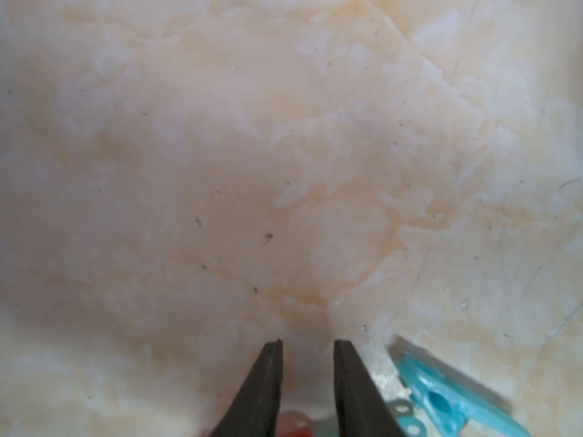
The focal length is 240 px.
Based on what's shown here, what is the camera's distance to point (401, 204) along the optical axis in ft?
0.350

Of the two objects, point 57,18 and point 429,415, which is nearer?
point 429,415

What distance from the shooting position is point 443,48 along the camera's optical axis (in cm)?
10.7

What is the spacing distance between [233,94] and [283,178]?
0.138 ft

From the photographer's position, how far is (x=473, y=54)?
106mm

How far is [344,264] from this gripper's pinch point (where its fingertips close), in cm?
3.7

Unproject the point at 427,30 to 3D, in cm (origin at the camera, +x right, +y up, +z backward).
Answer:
(6.3, 8.0, -10.8)

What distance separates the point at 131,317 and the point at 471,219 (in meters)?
0.154

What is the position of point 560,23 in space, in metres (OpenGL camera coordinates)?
(0.124, 0.084, -0.105)

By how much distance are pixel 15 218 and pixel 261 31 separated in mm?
132

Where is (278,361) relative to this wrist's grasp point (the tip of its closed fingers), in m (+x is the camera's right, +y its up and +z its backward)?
(-0.011, -0.005, -0.005)

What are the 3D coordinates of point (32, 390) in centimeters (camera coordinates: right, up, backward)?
(-10.9, -6.8, -11.2)

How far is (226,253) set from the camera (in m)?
0.110

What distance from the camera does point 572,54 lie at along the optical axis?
0.104m

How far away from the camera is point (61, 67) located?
4.51 inches

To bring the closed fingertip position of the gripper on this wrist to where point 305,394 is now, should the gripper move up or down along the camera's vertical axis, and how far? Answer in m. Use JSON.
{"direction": "down", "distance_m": 0.022}

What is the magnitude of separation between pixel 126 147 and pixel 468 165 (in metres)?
0.152

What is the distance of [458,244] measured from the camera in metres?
0.105

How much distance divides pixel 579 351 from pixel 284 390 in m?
0.132

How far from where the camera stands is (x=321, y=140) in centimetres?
10.9

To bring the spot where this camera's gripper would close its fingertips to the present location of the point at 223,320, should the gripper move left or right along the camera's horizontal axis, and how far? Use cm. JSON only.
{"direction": "left", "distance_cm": 3.5}

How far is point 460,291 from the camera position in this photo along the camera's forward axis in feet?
0.343

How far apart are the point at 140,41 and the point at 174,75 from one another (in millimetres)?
21
